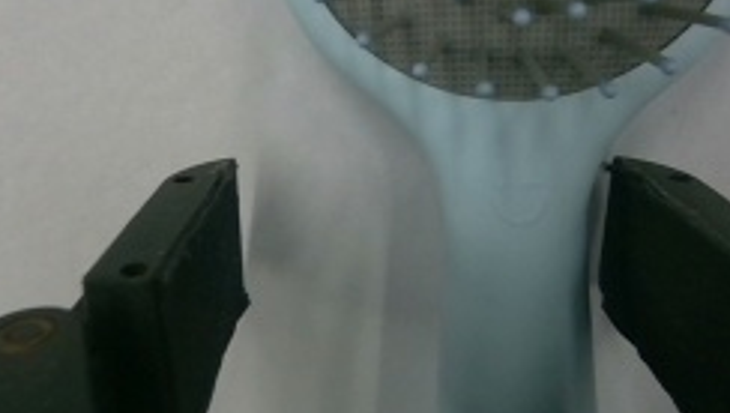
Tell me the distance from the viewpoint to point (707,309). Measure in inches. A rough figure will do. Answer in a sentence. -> The camera is separated from point (707,309) by 3in.
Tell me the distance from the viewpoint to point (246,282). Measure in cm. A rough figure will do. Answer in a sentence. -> The estimated depth of point (246,282) from the camera is 12cm.
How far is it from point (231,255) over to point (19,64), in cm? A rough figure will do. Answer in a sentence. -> Measured in 3D, the distance from point (231,255) to point (19,64) is 7cm.
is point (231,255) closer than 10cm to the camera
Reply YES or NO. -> YES
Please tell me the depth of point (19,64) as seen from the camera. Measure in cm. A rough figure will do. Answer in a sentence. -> In this image, the depth of point (19,64) is roughly 12cm.
